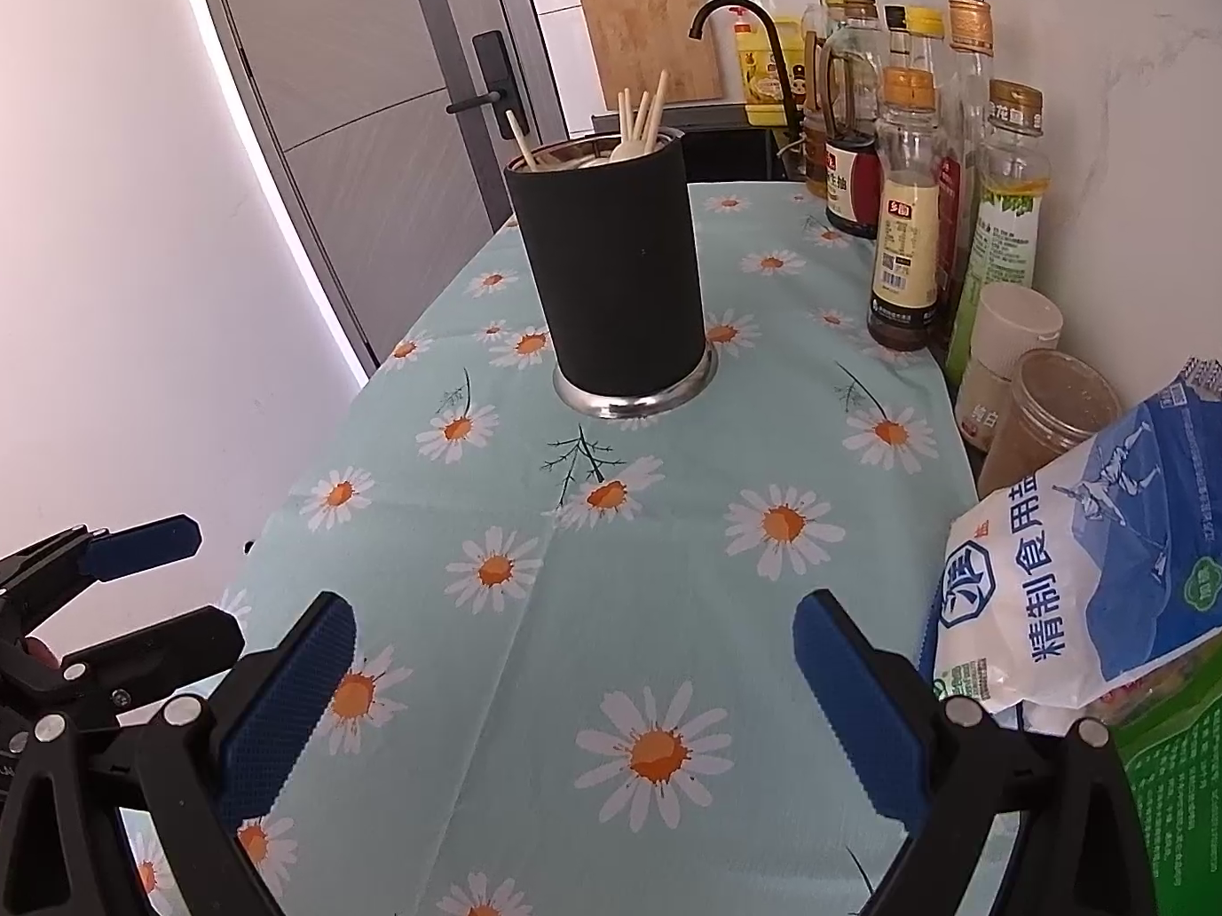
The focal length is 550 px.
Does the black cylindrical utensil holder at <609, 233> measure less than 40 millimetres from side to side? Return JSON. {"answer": false}
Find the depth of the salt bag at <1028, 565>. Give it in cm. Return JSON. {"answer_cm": 15.5}
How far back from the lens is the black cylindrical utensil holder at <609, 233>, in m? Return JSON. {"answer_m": 0.278}
